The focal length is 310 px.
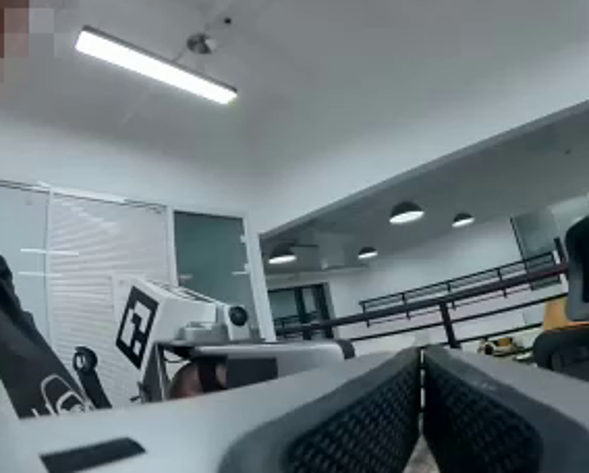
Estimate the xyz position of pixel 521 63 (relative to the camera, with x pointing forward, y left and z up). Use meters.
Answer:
(1.835, -1.761, 1.442)

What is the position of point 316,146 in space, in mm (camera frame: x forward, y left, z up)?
(3430, -206, 985)

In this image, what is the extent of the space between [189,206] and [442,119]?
2.60 meters

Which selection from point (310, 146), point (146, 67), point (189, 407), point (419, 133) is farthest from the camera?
point (310, 146)

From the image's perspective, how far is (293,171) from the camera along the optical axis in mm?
3643

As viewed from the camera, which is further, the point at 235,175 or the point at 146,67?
the point at 235,175

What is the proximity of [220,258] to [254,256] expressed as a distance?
413mm

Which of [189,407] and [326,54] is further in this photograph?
[326,54]

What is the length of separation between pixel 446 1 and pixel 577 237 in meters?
3.04

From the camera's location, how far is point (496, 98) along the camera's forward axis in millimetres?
2001

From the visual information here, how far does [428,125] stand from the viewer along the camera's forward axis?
2.46 m

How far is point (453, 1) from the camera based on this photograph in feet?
7.26

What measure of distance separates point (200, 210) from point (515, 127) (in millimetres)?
3088

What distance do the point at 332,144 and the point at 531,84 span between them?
2066 millimetres

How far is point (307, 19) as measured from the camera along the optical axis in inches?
101.91

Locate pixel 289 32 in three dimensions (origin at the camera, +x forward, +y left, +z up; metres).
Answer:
(2.724, 0.175, 1.909)

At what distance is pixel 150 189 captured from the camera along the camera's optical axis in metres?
3.16

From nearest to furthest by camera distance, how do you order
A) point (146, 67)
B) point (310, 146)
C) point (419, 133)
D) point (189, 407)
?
point (189, 407) → point (146, 67) → point (419, 133) → point (310, 146)

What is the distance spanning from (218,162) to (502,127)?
3.04m

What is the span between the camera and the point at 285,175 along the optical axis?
12.297 ft

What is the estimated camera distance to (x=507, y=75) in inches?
76.12

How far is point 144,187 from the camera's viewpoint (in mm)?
3120
